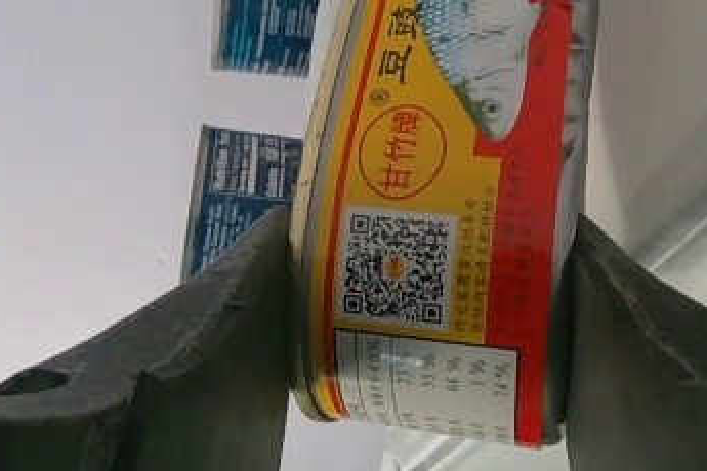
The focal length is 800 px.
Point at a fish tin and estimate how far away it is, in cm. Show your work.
Pixel: (453, 111)
Edges: (311, 116), (587, 138)
Size in pixels = sqrt((587 - 311)**2 + (138 - 116)**2) = 277 px
True size ~ 4.6 cm
Depth = focal length * true size / size in pixels = 800 * 4.6 / 277 = 13.3 cm
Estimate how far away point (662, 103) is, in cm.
16.7
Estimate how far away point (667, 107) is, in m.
0.165
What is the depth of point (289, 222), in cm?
13.4
